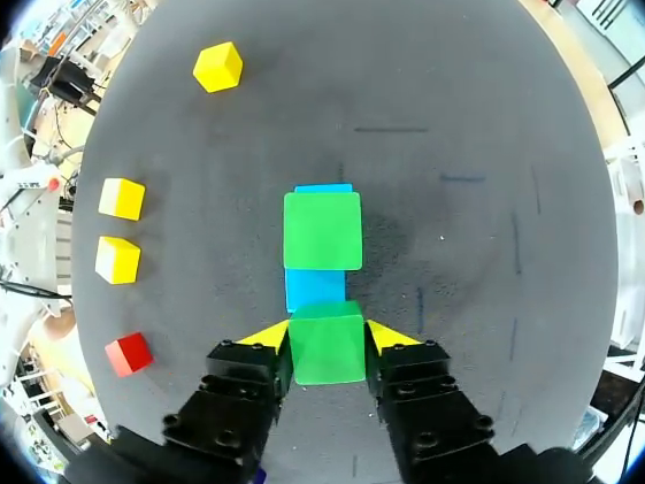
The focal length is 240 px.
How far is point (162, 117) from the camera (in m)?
0.166
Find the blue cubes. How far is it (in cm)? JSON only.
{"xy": [314, 290], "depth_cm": 11.7}
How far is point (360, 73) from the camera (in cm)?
15.9
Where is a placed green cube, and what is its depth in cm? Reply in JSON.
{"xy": [321, 229], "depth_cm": 9.2}
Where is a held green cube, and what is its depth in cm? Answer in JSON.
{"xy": [328, 358], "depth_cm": 8.4}
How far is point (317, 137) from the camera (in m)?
0.156
